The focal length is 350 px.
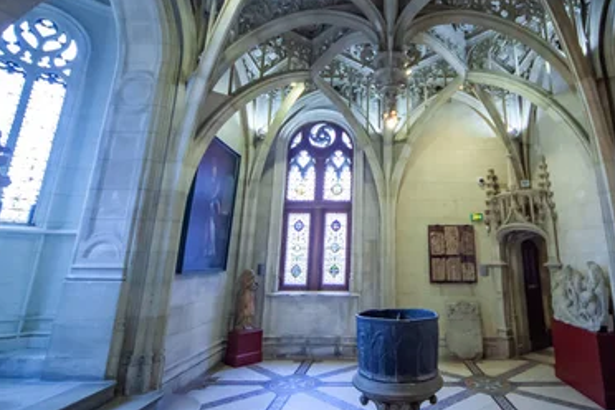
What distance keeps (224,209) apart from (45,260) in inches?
89.9

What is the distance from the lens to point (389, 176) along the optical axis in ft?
22.8

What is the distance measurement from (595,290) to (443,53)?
4.17 metres

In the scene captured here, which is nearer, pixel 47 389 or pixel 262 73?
pixel 47 389

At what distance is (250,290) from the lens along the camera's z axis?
690 cm

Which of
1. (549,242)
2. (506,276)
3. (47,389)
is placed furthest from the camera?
(506,276)

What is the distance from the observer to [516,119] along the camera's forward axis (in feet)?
20.6

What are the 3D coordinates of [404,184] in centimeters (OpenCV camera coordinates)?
(216, -48, 718)

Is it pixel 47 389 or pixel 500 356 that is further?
pixel 500 356

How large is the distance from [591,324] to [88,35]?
26.5ft

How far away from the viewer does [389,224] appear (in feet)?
22.5

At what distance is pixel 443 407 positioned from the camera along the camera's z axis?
4.28 meters

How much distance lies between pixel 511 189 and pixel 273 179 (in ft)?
16.3

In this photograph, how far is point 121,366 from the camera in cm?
425

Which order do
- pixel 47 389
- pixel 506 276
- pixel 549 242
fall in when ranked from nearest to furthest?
pixel 47 389 < pixel 549 242 < pixel 506 276

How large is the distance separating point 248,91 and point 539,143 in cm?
524

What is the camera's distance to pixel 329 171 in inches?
308

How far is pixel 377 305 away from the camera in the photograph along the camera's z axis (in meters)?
6.85

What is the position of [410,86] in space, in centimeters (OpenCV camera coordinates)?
(217, -245, 659)

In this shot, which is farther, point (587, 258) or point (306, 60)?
point (306, 60)

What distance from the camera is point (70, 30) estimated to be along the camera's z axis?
5.52m

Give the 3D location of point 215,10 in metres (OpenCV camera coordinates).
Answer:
(-1.05, -2.40, 4.27)

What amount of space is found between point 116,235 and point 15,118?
239 cm
